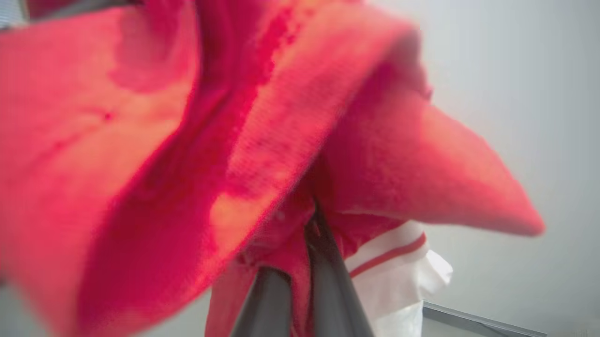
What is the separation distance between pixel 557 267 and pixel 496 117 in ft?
1.239

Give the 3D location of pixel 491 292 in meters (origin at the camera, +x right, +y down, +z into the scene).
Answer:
(0.476, 0.261, 0.557)

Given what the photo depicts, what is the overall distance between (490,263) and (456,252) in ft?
0.276

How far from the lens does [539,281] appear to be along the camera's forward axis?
20.50 inches

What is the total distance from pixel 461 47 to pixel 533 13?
13.0 cm

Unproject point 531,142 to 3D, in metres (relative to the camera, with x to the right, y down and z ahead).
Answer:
(0.496, -0.096, 0.475)

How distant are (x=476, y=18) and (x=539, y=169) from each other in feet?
1.145

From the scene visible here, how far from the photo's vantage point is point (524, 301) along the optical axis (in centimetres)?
53.5

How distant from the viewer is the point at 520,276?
534mm

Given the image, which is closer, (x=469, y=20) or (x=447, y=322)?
(x=469, y=20)

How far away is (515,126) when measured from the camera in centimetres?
48.2

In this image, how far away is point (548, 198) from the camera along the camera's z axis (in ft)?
1.581

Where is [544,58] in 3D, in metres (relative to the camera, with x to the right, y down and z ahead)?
(0.486, -0.257, 0.429)

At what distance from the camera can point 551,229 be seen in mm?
492

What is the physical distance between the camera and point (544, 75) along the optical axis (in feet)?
1.430

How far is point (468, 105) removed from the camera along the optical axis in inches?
20.31

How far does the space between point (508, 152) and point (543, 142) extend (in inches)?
2.41

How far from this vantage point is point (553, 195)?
1.562 ft

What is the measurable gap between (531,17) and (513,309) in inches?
25.86
